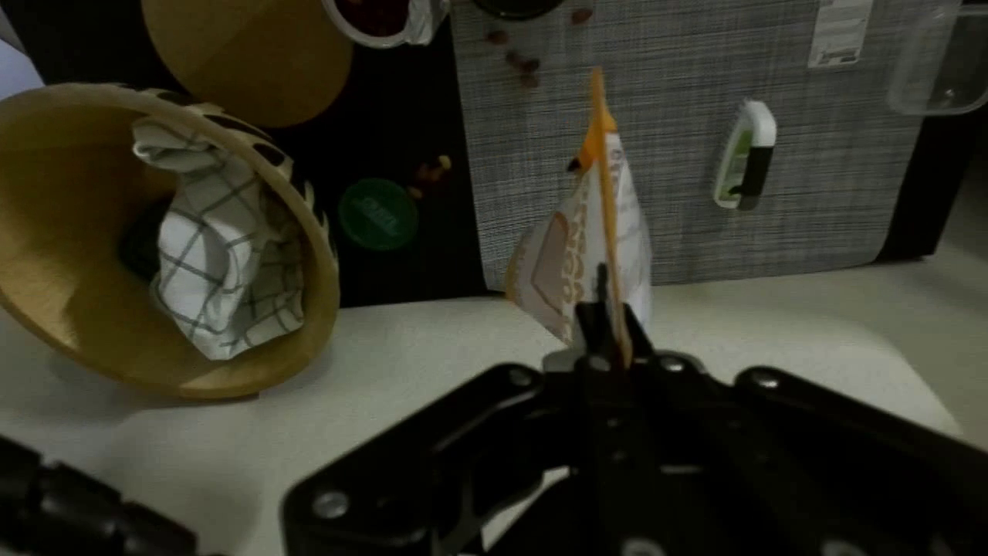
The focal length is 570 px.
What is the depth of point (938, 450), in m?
0.10
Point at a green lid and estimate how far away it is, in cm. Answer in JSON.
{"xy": [378, 215], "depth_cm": 61.6}
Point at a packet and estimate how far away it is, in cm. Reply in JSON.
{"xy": [568, 258], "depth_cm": 18.1}
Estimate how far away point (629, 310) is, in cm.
15.8
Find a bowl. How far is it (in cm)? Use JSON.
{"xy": [70, 254], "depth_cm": 53.6}
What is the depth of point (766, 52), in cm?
51.6
